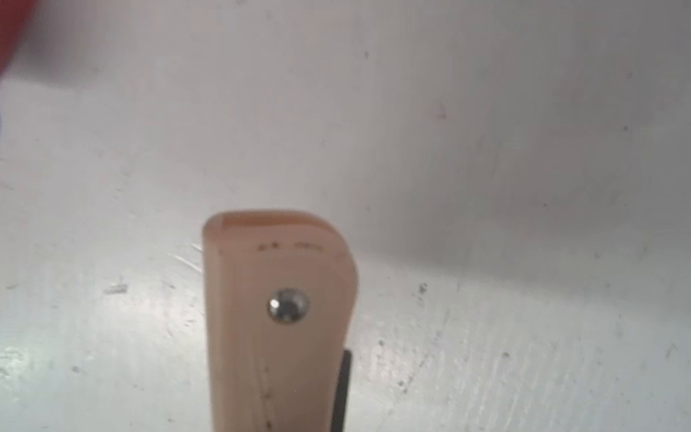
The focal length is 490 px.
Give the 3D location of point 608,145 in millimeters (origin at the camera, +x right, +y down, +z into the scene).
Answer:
(61, -16, 137)

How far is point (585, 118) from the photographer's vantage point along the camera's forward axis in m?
0.135

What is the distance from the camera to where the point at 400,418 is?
0.514 feet

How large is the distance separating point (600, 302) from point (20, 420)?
19.2cm

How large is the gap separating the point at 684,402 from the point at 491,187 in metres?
0.075

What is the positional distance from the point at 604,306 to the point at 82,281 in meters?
0.151

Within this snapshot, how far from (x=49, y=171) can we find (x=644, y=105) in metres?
0.161

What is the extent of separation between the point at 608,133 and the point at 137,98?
12.1cm

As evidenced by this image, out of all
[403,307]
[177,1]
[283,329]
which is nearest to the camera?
[283,329]

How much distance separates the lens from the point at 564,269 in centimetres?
14.4

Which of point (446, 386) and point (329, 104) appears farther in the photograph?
point (446, 386)

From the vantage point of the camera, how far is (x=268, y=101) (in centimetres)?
13.1

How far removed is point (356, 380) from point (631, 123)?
0.094 m

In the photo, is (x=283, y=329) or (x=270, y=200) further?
(x=270, y=200)

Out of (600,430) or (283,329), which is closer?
(283,329)

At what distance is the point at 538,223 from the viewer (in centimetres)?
14.1

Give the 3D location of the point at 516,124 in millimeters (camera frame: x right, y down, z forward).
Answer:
(40, -21, 134)

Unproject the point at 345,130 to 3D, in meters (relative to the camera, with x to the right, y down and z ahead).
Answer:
(-0.001, -0.021, 0.134)

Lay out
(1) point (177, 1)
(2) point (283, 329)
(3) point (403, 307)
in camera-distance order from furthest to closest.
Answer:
(3) point (403, 307) > (1) point (177, 1) > (2) point (283, 329)

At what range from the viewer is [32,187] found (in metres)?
0.138

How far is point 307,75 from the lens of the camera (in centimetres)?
13.0

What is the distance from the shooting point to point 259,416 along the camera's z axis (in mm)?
73

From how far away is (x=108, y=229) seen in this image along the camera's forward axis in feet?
0.465
